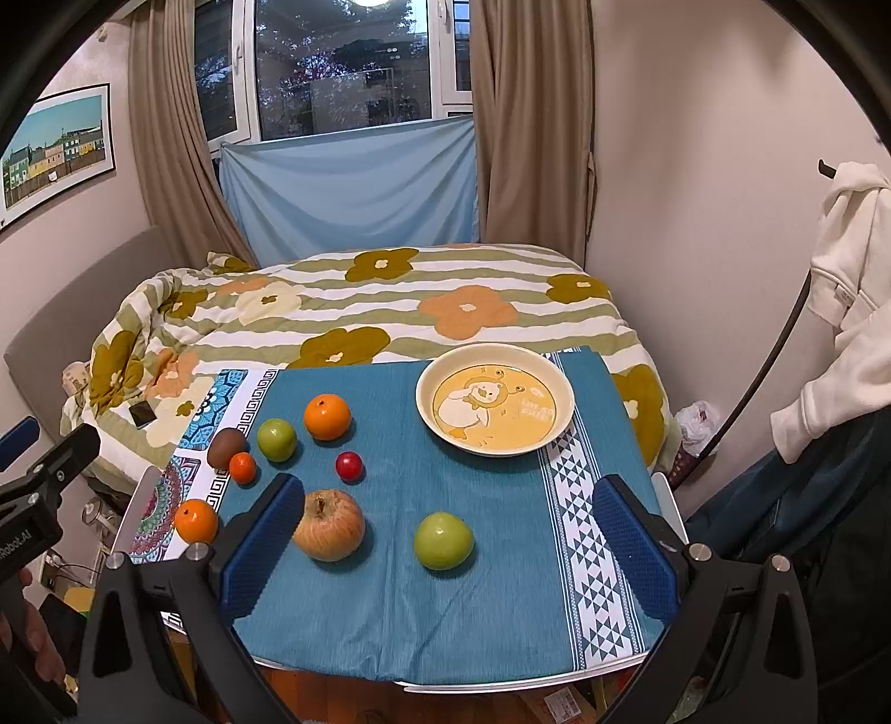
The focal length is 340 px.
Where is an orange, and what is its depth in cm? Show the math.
Position in the image: (326, 418)
Edges: (316, 396), (337, 437)
Apparent size = √((337 - 316)² + (437 - 396)²) = 46 px
True size ≈ 5.7 cm
Distance from the camera = focal length × true size / apparent size = 340 × 5.7 / 46 = 42.1 cm
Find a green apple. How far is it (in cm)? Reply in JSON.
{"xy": [444, 539], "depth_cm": 26.9}
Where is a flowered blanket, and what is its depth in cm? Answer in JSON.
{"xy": [388, 305], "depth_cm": 101.9}
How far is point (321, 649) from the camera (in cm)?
22.1
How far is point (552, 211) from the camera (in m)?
1.425
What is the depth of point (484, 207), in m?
1.440
